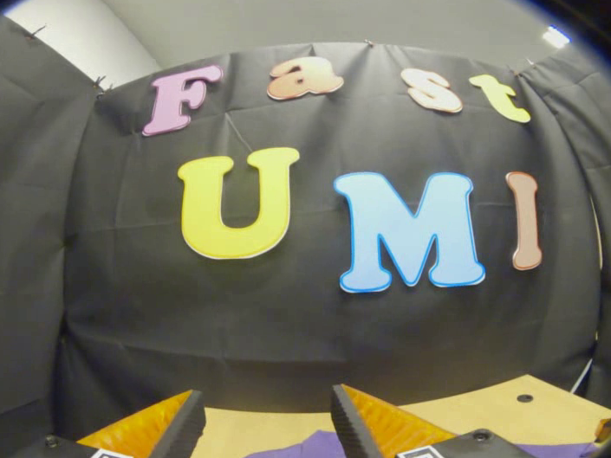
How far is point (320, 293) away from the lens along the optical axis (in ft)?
2.168

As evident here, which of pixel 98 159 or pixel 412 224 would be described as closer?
pixel 412 224

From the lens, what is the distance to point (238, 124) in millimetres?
836

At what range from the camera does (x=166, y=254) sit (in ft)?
2.309

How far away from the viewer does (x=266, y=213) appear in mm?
722

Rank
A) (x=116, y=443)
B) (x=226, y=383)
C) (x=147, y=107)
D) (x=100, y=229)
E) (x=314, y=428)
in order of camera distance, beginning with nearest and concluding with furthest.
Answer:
1. (x=116, y=443)
2. (x=314, y=428)
3. (x=226, y=383)
4. (x=100, y=229)
5. (x=147, y=107)

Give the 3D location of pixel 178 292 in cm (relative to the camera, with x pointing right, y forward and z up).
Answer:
(-34.0, 67.1, -18.8)

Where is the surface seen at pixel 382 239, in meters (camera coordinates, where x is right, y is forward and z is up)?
(0.197, 0.686, -0.026)

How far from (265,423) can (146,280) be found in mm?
558

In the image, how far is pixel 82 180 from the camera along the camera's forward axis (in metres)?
0.807

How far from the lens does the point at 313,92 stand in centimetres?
85.7

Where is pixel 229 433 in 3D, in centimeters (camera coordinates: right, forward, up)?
(-15.9, 45.2, -52.8)

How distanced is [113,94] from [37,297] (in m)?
1.073

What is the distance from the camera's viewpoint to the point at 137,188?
780 mm

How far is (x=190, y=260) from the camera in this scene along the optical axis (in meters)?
0.693

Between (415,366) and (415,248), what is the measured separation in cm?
35.4

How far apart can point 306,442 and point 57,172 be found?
4.311ft

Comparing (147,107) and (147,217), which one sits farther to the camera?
(147,107)

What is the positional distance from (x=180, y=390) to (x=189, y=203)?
0.623 m

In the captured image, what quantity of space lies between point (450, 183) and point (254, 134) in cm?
60.4

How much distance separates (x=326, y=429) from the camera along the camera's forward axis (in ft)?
1.617

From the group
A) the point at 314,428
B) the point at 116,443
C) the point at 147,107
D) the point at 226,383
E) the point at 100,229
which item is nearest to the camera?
the point at 116,443

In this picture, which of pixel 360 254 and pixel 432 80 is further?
pixel 432 80
